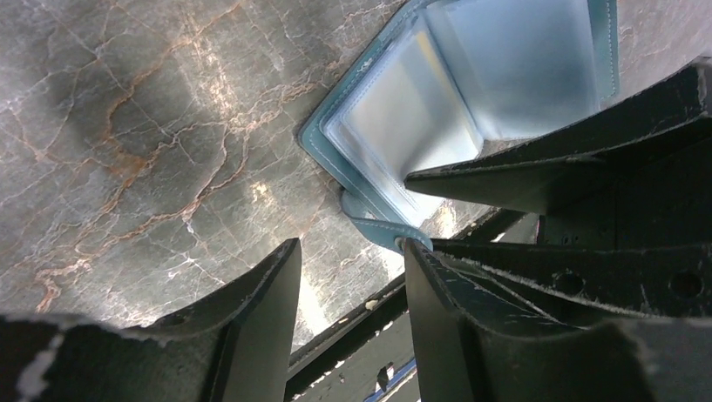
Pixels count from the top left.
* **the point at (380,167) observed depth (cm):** 18.7
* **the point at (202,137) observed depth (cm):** 14.0
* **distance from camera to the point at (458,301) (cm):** 8.5
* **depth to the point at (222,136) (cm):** 14.4
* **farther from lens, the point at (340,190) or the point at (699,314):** point at (340,190)
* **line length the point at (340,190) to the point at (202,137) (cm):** 7.2
